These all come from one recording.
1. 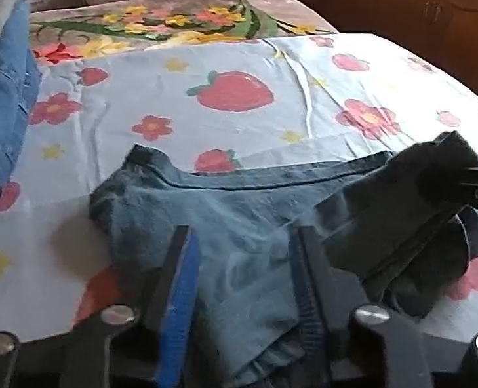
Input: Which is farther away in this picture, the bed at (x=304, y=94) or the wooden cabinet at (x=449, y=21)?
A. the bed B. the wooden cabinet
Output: B
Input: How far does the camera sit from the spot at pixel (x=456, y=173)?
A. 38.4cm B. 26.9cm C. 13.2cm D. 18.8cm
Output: D
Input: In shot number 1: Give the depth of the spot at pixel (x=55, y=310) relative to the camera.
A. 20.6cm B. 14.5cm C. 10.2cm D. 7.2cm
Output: A
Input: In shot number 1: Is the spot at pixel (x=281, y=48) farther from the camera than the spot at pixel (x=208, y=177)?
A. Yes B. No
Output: A
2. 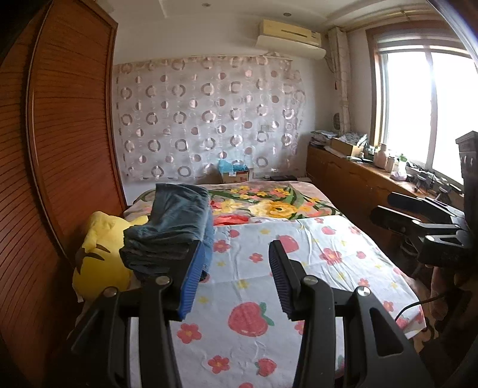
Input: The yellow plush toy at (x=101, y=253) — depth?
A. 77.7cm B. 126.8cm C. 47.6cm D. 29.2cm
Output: C
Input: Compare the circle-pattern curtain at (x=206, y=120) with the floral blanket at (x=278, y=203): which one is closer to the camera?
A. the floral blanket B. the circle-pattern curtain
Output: A
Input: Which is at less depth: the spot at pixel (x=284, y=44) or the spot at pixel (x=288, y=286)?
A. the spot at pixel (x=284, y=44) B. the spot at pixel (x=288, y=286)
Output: B
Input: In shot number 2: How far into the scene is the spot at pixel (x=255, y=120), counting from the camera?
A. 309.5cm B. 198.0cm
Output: B
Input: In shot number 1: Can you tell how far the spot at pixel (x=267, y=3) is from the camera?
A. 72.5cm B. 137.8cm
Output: B
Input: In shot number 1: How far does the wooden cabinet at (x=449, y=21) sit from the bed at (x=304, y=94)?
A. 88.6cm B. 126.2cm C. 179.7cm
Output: B
